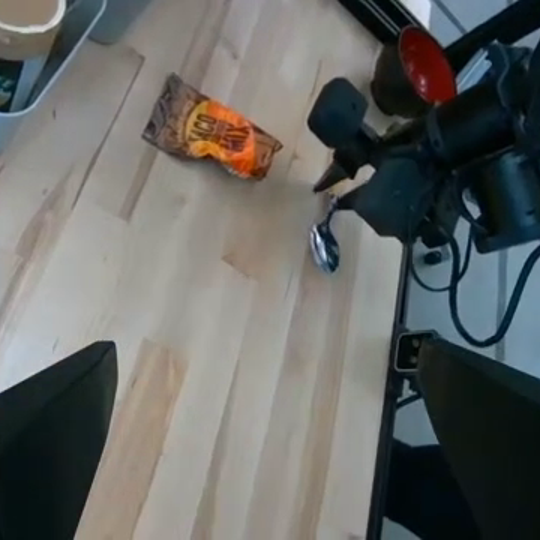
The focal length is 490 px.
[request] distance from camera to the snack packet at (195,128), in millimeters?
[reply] About 439 millimeters.
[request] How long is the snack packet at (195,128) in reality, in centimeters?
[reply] I'd guess 11.5 centimeters.
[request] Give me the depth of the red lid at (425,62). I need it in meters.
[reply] Roughly 0.616 meters.
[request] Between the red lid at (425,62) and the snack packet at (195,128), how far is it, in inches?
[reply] Just about 14.2 inches.
